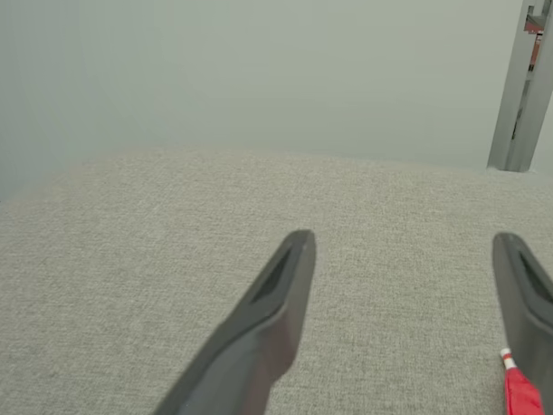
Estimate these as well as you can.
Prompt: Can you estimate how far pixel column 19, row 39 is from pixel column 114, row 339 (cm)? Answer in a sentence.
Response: Measured in 3D, the distance from pixel column 114, row 339 to pixel column 19, row 39 is 73.2 cm.

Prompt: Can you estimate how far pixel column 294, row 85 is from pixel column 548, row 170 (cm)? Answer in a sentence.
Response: Measured in 3D, the distance from pixel column 548, row 170 to pixel column 294, row 85 is 46.2 cm.

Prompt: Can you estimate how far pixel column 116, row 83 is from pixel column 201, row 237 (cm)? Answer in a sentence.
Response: Measured in 3D, the distance from pixel column 201, row 237 to pixel column 116, row 83 is 57.5 cm.

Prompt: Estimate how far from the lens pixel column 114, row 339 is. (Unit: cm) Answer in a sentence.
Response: The distance from the camera to pixel column 114, row 339 is 25.8 cm.

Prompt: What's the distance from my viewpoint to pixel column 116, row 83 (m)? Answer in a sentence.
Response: The distance from the camera to pixel column 116, row 83 is 0.817 m.

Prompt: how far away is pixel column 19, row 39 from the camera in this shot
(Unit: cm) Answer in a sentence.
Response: The z-distance from the camera to pixel column 19, row 39 is 81.9 cm.

